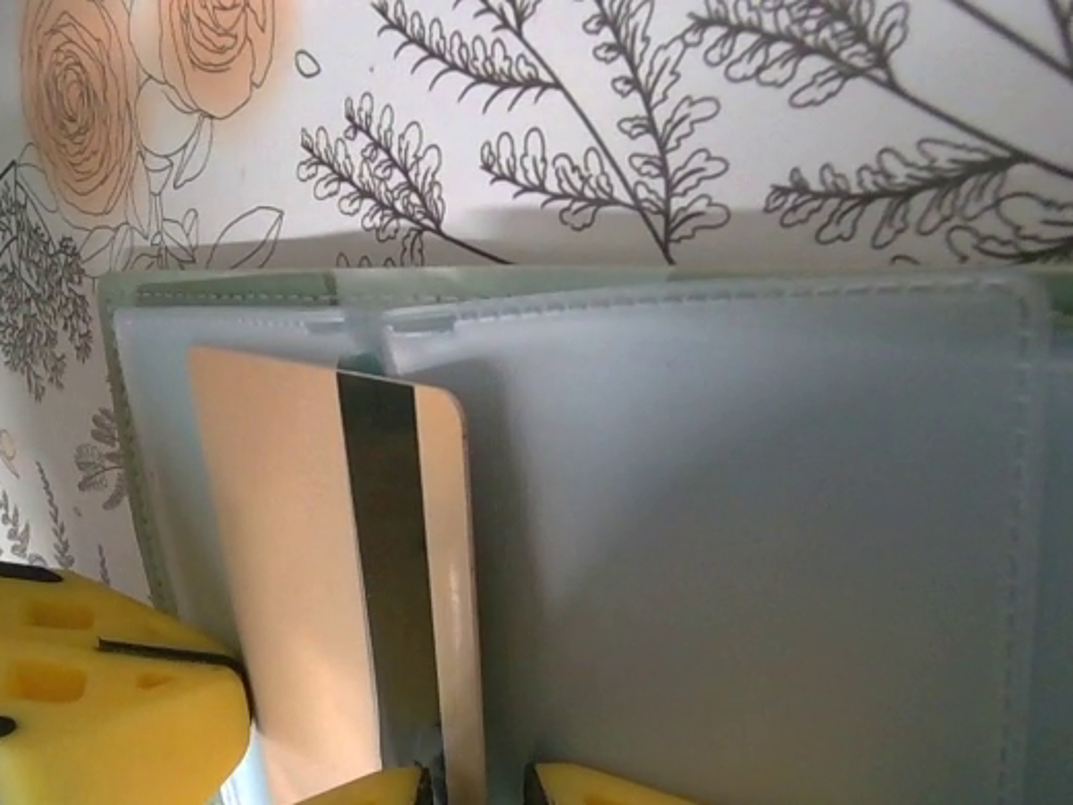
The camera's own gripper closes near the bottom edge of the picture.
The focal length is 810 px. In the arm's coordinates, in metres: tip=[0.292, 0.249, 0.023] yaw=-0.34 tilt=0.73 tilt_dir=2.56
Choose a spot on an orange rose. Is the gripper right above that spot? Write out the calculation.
Orange rose: at (114, 83)
Going straight down, the gripper lands at: (480, 801)
Error right in the picture ~ -0.079 m
Error up in the picture ~ 0.089 m
Picture right, in the arm's axes = (cos(yaw), sin(yaw)) = (cos(-0.34), sin(-0.34)) = (0.943, -0.333)
Picture up, in the arm's axes = (-sin(yaw), cos(yaw)) = (0.333, 0.943)
Move = error right * picture right + error up * picture up = -0.079 * (0.943, -0.333) + 0.089 * (0.333, 0.943) = (-0.045, 0.110) m
New position = tip + move = (0.292, 0.249) + (-0.045, 0.110) = (0.247, 0.359) m
Length of the move = sqrt((-0.045)**2 + 0.110**2) = 0.119 m
Lined up (within 0.02 m)? 0.119 >= 0.02, so no
